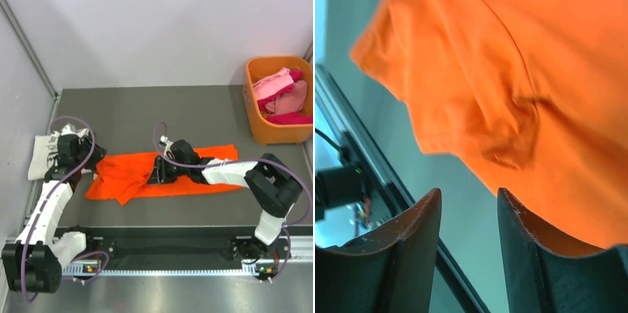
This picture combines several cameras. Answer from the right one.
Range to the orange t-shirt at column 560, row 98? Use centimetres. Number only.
14.7
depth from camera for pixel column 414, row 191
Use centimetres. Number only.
31.7
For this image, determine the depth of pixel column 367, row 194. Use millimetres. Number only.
393
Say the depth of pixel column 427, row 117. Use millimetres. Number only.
252
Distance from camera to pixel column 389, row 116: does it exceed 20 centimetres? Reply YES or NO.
YES
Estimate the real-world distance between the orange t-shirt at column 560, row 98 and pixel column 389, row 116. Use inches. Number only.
9.4
